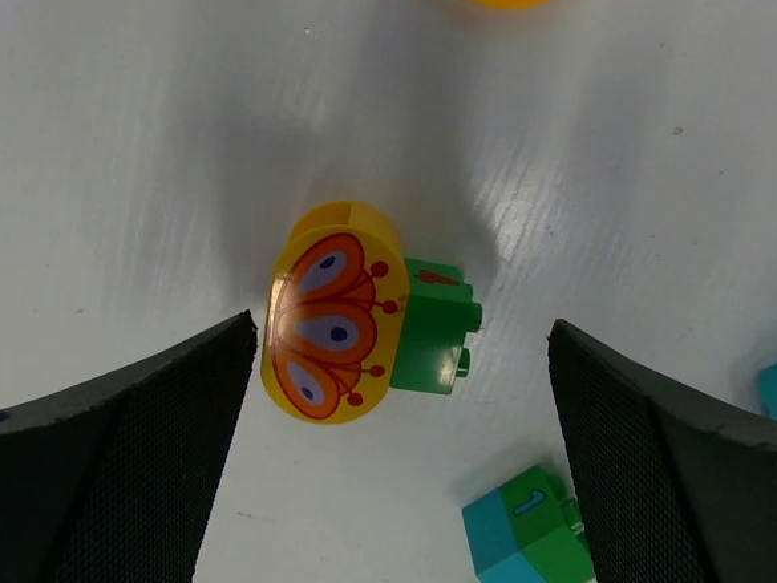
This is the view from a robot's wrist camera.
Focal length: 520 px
**Estimate depth: the green lego seen at [434, 328].**
6.0 in.

**The butterfly lego seen at [328, 311] closer than 0.4 in to the fingertips?**
No.

**In which lateral direction, left or right, does the green lego seen at [434, 328] sit relative to the gripper?**
Right.

